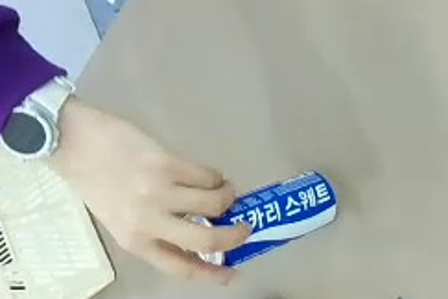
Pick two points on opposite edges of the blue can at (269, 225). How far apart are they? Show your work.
Actual size ~ 4.7 cm
Edge pixels: (254, 192), (278, 244)
Size in the image = sqrt((278 - 254)**2 + (244 - 192)**2) = 57 px
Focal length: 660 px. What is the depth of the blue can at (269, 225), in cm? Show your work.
Distance = focal length * actual size / size in the image = 660 * 4.7 / 57 = 54.4 cm
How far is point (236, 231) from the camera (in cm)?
49.4
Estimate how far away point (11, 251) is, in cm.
89.2
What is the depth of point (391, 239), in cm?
53.7
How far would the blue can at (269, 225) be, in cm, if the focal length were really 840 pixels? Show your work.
Distance = focal length * actual size / size in the image = 840 * 4.7 / 57 = 69.3 cm
